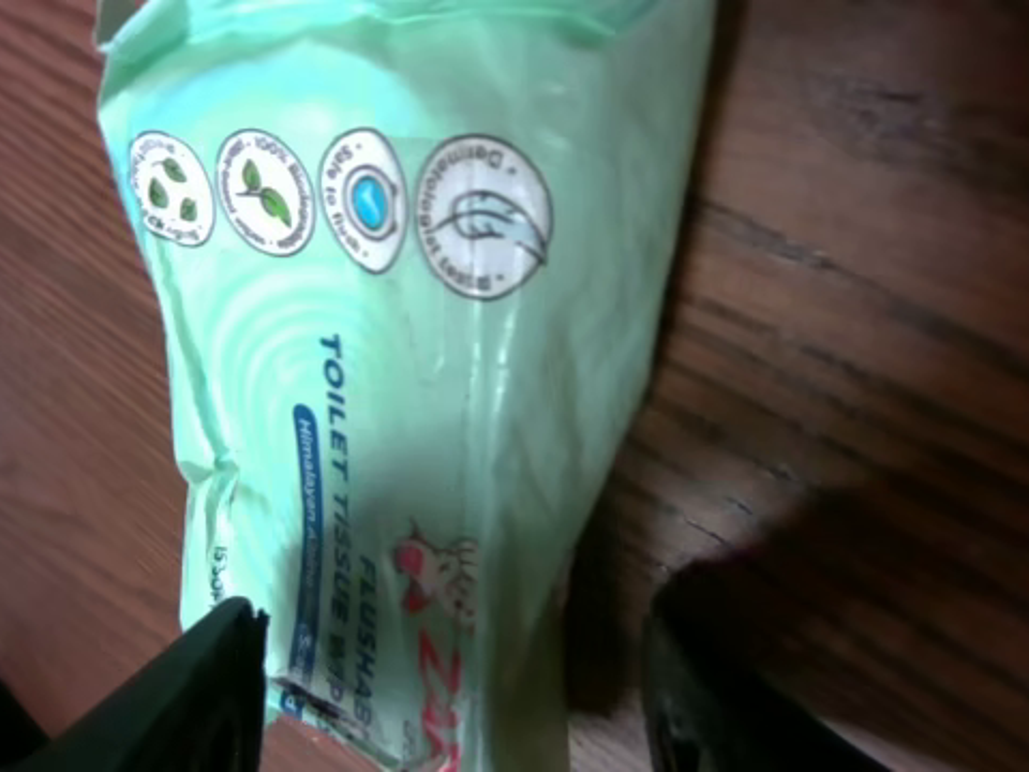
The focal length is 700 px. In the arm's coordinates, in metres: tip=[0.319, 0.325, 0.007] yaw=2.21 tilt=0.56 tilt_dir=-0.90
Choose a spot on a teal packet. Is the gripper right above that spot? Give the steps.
Teal packet: at (399, 161)
Going straight down, the gripper lands at: (470, 638)
Gap right in the image ≈ -0.006 m
Gap up in the image ≈ 0.063 m
Image right, in the arm's axes = (cos(yaw), sin(yaw)) = (cos(2.21), sin(2.21)) = (-0.597, 0.803)
Image up, in the arm's axes = (-sin(yaw), cos(yaw)) = (-0.803, -0.597)
Move = gap right × image right + gap up × image up = -0.006 × (-0.597, 0.803) + 0.063 × (-0.803, -0.597) = (-0.047, -0.042) m
New position = tip + move = (0.319, 0.325) + (-0.047, -0.042) = (0.272, 0.283) m
Length of the move = √((-0.047)² + (-0.042)²) = 0.063 m
Lined up (within 0.02 m)? 0.063 ≥ 0.02, so no
